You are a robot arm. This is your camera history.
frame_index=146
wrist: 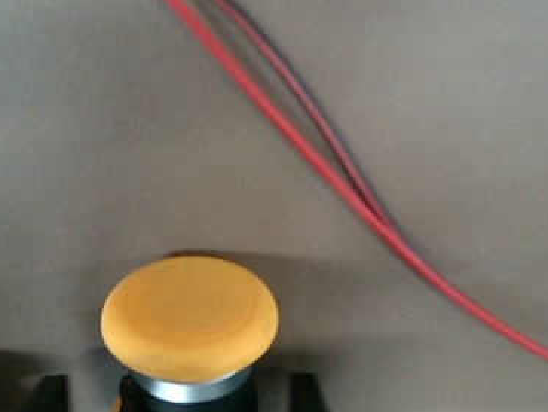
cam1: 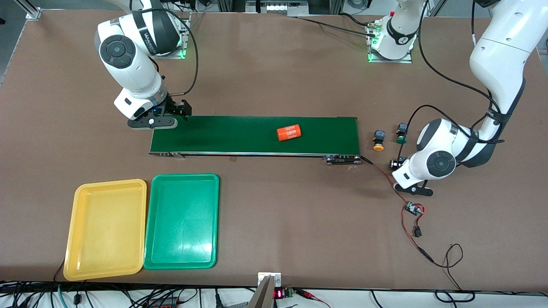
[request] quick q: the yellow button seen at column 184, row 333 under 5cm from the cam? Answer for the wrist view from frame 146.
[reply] no
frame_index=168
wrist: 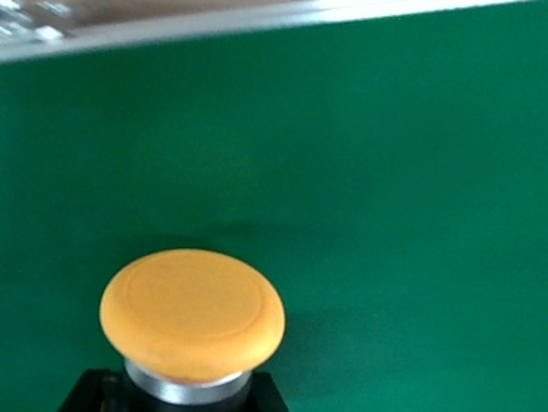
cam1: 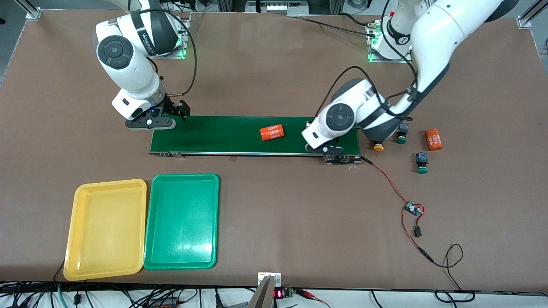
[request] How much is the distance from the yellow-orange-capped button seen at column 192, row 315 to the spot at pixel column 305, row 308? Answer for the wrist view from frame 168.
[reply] 5.0cm
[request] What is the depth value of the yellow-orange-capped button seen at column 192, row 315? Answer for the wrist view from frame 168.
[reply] 12.0cm
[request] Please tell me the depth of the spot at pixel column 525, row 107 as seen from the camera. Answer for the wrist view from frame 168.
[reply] 14.4cm
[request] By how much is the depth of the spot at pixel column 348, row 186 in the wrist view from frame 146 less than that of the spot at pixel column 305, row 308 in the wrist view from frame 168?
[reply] 2.8cm
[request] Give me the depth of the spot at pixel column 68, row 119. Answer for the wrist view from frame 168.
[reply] 13.2cm
